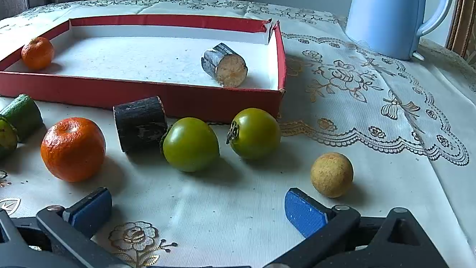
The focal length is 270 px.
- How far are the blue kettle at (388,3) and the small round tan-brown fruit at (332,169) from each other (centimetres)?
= 39.2
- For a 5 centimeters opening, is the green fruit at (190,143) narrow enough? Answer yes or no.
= yes
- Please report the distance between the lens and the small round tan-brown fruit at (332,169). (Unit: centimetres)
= 14.6
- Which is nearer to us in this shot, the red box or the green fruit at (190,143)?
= green fruit
